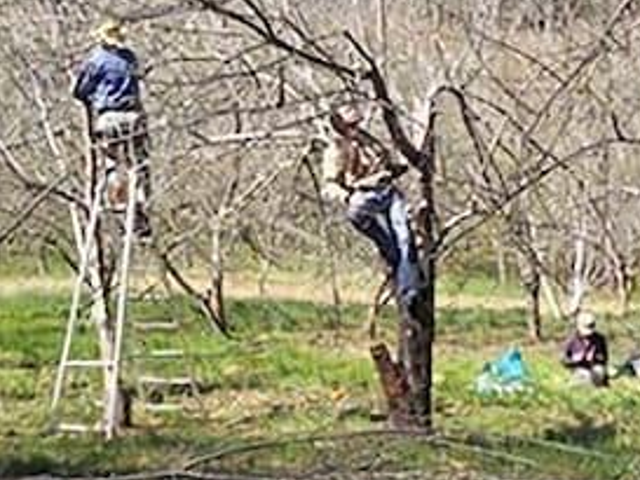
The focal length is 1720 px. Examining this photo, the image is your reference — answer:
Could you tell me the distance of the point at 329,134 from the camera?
10.8 metres

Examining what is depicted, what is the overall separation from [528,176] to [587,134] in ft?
18.7

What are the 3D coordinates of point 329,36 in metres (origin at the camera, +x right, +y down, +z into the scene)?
(0.07, -1.51, 12.71)

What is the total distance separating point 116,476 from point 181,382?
5767 mm

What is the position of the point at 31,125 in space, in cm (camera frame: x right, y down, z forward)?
(-258, -103, 1535)

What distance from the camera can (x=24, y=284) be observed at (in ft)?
85.0

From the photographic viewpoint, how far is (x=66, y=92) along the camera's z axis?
1420 centimetres

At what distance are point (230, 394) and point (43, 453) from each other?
3884 mm

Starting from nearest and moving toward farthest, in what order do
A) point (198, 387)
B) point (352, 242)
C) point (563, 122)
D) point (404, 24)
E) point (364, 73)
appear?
point (364, 73), point (563, 122), point (198, 387), point (404, 24), point (352, 242)

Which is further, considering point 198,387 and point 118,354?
point 198,387

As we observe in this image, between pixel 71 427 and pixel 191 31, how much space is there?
3.25m

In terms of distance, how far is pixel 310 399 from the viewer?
13750 mm

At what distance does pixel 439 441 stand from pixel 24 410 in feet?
15.1

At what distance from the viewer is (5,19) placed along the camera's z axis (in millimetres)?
16414

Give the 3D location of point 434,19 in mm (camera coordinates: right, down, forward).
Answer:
(1008, -1937, 15155)

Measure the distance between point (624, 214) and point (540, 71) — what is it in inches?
359

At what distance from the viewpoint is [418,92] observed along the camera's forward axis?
51.2 ft

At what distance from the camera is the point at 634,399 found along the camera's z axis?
1362 cm

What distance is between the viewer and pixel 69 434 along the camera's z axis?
11.4 metres

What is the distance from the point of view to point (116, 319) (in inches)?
468

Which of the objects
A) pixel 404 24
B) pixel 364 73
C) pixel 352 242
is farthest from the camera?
pixel 352 242

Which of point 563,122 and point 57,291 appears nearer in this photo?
point 563,122

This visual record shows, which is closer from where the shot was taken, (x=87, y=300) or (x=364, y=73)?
(x=364, y=73)
